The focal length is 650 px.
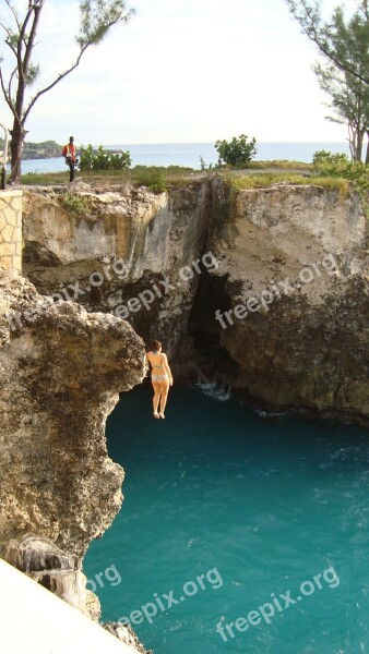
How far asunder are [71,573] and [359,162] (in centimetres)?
1754

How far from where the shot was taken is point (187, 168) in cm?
2358

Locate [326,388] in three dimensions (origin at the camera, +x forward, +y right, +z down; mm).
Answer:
(20703, 4507, 1951)

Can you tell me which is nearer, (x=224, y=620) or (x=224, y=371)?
(x=224, y=620)

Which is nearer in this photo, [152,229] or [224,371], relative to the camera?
[152,229]

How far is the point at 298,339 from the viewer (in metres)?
20.3

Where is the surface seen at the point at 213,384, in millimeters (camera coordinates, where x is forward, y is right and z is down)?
(23156, 1024, 2028)

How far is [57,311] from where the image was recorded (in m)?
10.2

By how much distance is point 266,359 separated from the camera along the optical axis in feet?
69.0

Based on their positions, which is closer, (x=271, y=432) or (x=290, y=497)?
(x=290, y=497)

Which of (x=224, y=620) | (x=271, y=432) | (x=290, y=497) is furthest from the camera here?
(x=271, y=432)

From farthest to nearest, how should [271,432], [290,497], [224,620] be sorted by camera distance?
[271,432] > [290,497] > [224,620]

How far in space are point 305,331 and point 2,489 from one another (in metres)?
12.4

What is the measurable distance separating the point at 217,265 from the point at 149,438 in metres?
5.82

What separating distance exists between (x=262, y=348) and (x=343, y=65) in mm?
12083

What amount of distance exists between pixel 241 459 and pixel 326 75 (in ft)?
56.3

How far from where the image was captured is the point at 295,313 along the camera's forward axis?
20.0 m

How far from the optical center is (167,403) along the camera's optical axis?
2120 centimetres

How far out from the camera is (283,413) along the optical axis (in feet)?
69.6

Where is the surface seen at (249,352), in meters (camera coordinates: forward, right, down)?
(21.20, 2.10, 0.83)

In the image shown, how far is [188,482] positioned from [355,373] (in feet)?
22.2

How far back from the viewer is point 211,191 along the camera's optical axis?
20.5 m

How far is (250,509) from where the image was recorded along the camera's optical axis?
15828 millimetres
